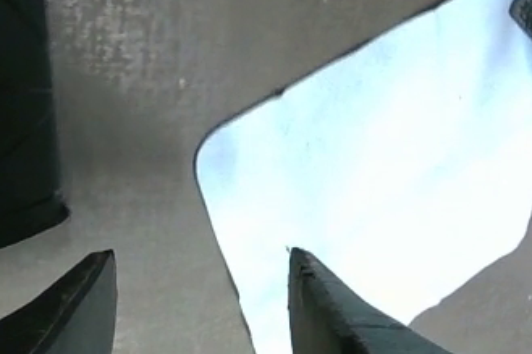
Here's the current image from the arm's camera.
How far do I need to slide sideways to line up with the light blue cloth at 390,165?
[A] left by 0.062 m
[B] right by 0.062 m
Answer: [B] right by 0.062 m
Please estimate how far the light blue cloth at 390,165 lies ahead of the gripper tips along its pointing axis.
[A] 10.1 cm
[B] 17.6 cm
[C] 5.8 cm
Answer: [C] 5.8 cm
